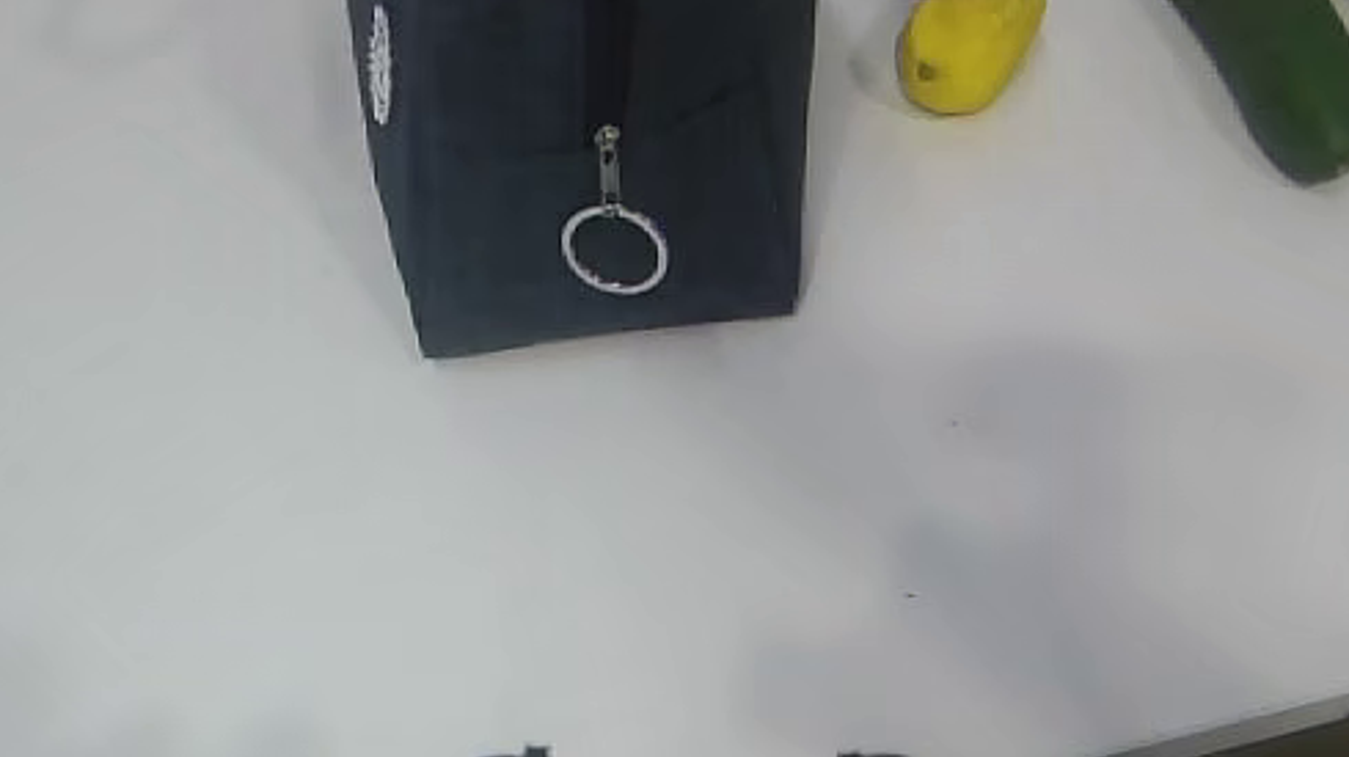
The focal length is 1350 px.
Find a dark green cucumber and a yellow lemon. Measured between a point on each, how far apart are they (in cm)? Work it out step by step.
Dark green cucumber: at (1262, 23), depth ≈ 47.8 cm
Yellow lemon: at (973, 28), depth ≈ 46.8 cm
Difference across the image ≈ 10.3 cm
Depth difference = 47.8 - 46.8 = 1.0 cm
Distance = √(difference across the image² + depth difference²) = √(10.3² + 1.0²) = 10.3 cm
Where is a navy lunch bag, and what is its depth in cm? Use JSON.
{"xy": [585, 45], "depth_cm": 33.4}
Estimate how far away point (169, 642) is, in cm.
37.7
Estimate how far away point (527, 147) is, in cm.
35.3
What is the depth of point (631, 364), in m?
0.430
